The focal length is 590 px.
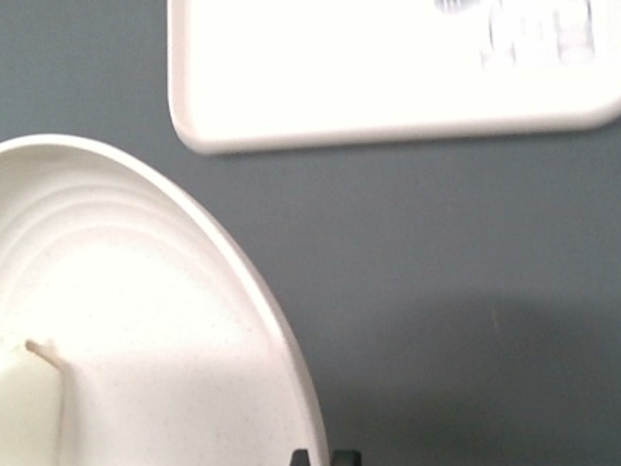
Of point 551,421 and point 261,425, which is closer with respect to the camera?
point 261,425

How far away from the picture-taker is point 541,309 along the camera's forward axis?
1.028ft

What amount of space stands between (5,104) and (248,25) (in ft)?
0.81

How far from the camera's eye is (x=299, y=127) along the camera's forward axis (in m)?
0.38

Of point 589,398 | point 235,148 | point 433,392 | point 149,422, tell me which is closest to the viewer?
point 149,422

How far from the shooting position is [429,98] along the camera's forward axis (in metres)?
0.34

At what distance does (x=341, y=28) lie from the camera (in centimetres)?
37.1

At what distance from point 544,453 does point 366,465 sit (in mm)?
110

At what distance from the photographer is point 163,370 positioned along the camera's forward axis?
18.4 cm

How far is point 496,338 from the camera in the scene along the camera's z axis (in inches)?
12.77

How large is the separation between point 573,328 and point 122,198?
241 millimetres

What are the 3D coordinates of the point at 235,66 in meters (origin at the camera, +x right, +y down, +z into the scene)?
(-0.049, -0.110, 0.408)

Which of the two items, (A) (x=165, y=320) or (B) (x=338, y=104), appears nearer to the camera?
(A) (x=165, y=320)

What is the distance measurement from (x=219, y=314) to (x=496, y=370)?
0.690 ft

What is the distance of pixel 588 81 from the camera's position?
30.1cm

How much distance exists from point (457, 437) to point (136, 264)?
233mm

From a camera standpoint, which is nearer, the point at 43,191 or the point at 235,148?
the point at 43,191

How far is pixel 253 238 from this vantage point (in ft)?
1.32

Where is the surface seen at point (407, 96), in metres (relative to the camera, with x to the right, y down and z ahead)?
(0.057, -0.079, 0.350)

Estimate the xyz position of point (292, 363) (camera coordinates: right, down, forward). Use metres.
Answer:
(-0.004, 0.034, 0.151)

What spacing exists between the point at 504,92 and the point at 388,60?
0.07 meters

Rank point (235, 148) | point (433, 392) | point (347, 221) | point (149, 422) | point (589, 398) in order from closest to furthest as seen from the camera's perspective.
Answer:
point (149, 422) → point (589, 398) → point (433, 392) → point (347, 221) → point (235, 148)

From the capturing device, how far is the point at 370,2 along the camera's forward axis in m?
0.36
